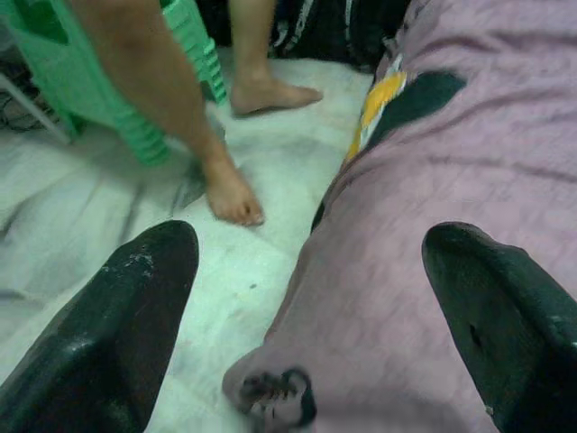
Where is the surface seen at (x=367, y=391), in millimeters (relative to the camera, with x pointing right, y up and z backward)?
(39, -89, -186)

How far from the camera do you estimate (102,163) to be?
2.988 ft

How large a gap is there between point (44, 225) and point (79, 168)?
0.166m

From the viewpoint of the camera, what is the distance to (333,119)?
3.056ft

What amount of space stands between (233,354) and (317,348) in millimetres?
444

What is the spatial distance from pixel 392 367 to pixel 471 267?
0.123m

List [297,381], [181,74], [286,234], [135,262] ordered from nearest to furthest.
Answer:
[135,262], [297,381], [181,74], [286,234]

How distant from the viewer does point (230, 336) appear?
0.636 m

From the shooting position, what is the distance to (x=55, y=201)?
855 mm

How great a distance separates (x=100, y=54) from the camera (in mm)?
497

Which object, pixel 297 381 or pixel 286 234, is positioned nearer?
pixel 297 381

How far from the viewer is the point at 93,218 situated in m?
0.819

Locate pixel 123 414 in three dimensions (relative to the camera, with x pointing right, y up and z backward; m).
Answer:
(-0.029, -0.034, -0.063)

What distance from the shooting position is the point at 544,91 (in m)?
0.291

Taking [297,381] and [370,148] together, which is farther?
[370,148]

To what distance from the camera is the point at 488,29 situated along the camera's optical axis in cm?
35.4

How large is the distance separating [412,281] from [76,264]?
75.6 cm

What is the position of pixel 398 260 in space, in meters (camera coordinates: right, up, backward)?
(0.064, -0.026, -0.216)

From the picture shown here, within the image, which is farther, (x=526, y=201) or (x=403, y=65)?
(x=403, y=65)

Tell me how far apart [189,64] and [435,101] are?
1.395 ft

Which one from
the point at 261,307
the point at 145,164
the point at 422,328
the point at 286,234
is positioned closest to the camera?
the point at 422,328

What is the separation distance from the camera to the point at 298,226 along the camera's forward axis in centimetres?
76.1

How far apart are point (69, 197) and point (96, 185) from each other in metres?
0.064
